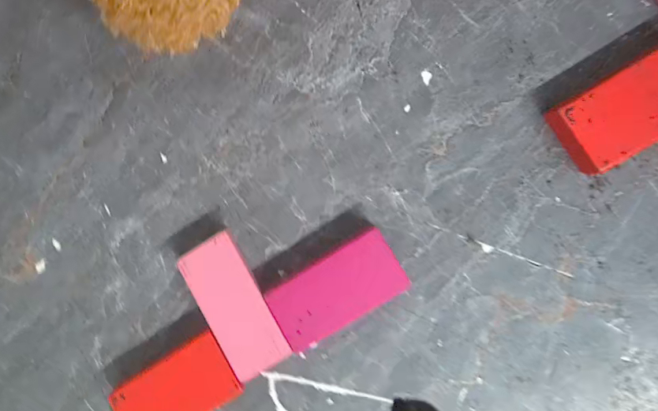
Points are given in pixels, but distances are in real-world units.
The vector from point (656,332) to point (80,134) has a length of 27 cm.
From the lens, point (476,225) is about 27 cm away.
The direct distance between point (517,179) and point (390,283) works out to 7 cm.
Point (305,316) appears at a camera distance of 25 cm.
